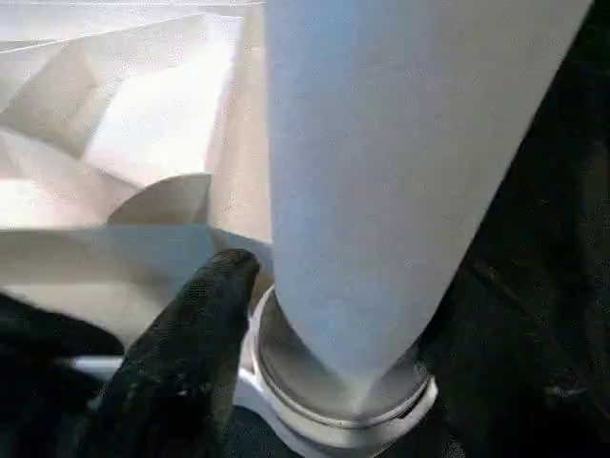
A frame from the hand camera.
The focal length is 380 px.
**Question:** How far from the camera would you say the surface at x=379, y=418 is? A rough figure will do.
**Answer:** about 10 centimetres

